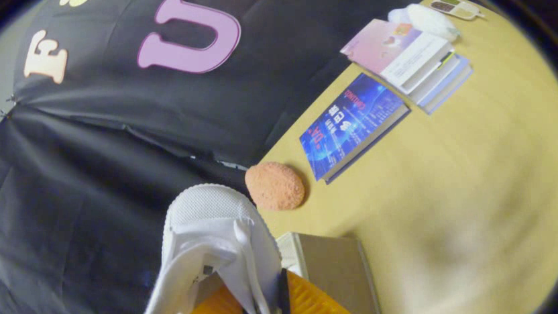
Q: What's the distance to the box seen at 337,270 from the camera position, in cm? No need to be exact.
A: 27
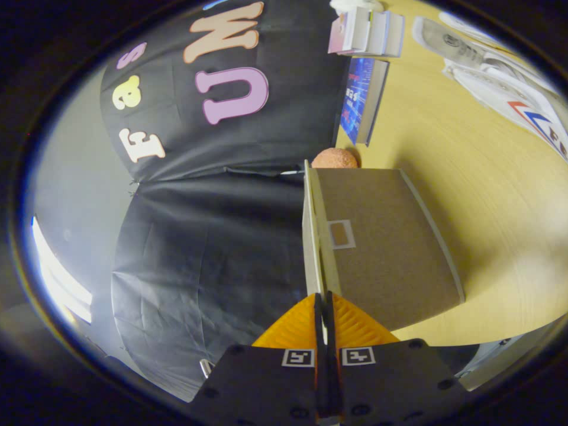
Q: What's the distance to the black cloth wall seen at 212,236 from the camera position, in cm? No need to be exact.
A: 82
